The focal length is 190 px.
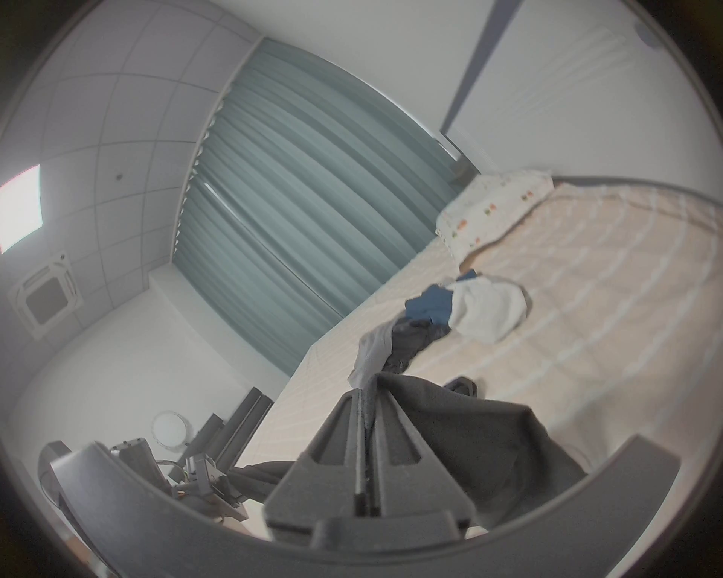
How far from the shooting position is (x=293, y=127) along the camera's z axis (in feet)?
4.264

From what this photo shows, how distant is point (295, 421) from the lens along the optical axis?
75.0 cm

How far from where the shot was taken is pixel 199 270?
2325mm

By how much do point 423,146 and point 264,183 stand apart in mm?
1414

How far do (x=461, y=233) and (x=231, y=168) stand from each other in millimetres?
2184

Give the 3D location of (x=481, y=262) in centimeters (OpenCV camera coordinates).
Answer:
(36.3, -8.1, 52.8)

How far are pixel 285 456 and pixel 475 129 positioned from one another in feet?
4.830

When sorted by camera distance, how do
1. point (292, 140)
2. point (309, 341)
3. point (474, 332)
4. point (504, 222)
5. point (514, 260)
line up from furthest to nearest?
point (309, 341), point (292, 140), point (504, 222), point (514, 260), point (474, 332)

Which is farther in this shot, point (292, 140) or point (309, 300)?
point (309, 300)

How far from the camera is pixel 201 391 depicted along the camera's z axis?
2.053 metres

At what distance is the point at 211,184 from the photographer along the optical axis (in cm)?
169.6

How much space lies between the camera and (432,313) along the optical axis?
439 mm

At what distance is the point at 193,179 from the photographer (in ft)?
5.620

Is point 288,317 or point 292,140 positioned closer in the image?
point 292,140

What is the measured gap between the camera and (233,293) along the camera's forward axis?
2.313m

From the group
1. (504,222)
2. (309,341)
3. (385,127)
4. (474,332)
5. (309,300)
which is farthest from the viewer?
(309,341)

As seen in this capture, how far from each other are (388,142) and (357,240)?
2.676ft

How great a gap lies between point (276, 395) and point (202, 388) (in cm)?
108.9

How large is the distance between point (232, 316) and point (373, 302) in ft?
7.811

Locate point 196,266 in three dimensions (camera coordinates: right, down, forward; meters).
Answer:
(-2.383, -0.331, 2.308)

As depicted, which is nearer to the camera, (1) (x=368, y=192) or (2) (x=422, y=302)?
(2) (x=422, y=302)

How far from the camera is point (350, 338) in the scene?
3.436ft

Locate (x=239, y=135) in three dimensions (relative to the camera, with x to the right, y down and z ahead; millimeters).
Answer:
(-1178, -1503, 1398)
